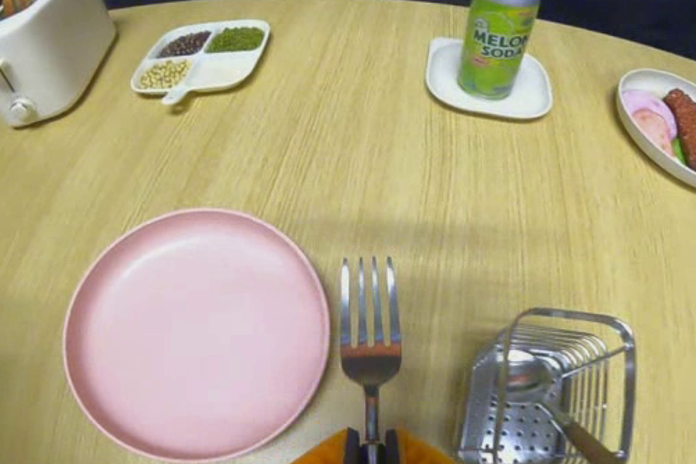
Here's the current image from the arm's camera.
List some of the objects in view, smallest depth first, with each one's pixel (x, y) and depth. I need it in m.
pink plate: [197, 335]; 0.299 m
white divided dish: [531, 96]; 0.431 m
white divided dish: [209, 72]; 0.433 m

